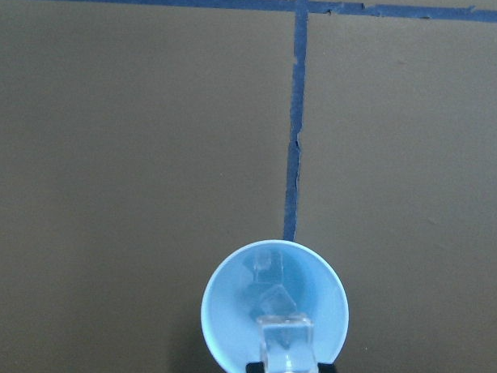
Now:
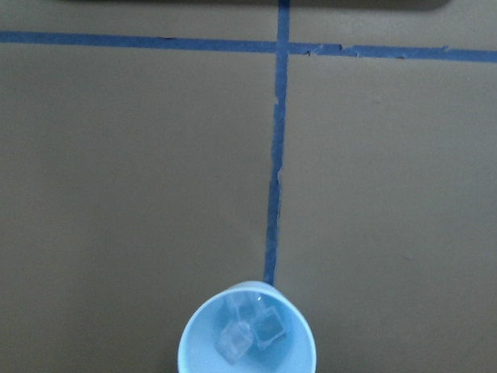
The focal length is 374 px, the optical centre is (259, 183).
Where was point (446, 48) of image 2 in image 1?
[472, 8]
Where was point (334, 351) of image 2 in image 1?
[356, 319]
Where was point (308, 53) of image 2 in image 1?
[329, 11]
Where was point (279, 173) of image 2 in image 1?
[299, 135]
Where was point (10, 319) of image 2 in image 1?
[16, 286]
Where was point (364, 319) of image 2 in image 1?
[387, 286]
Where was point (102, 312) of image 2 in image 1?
[113, 279]
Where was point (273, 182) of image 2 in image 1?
[293, 144]
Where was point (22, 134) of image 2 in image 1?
[29, 93]
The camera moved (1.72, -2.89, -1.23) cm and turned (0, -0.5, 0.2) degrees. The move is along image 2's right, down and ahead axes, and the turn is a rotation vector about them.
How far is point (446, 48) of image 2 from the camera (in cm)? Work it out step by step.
Match in image 1: (472, 8)
Lens distortion: small
Without the rotation = (472, 8) rotated by (0, 0.5, -0.2) degrees = (476, 6)
Disparity in y = 6 − 48 = -42 px
Pixels from centre = 6 − 183 = -177 px
Depth = (focal length × move down − pixels from centre × move ahead) ÷ disparity = (374 × (-2.89) − (-177) × (-1.23)) ÷ (-42) = (-1080.86 − 217.71) ÷ (-42) = -1298.57 ÷ (-42) = 30.9 cm
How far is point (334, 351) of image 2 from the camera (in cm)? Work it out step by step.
Match in image 1: (356, 319)
Lens distortion: small
Without the rotation = (356, 319) rotated by (0, 0.5, -0.2) degrees = (360, 319)
Disparity in y = 319 − 351 = -32 px
Pixels from centre = 319 − 183 = 136 px
Depth = (focal length × move down − pixels from centre × move ahead) ÷ disparity = (374 × (-2.89) − 136 × (-1.23)) ÷ (-32) = (-1080.86 − (-167.28)) ÷ (-32) = -913.58 ÷ (-32) = 28.5 cm
